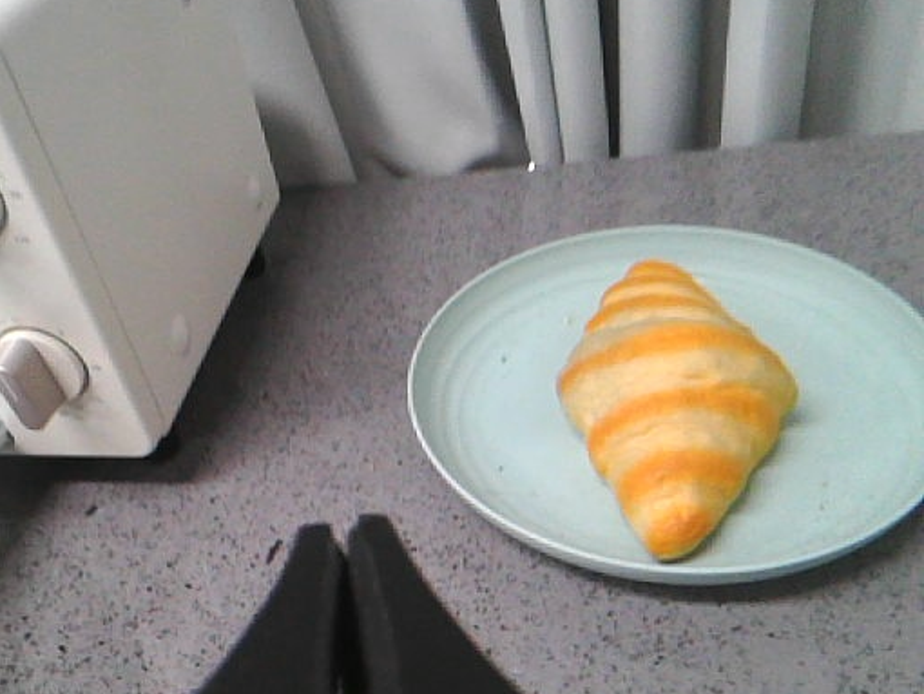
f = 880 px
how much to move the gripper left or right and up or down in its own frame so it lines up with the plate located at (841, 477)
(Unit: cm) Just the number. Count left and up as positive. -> (-17.5, -8.4)
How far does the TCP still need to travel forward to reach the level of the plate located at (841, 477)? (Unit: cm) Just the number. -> 17.9
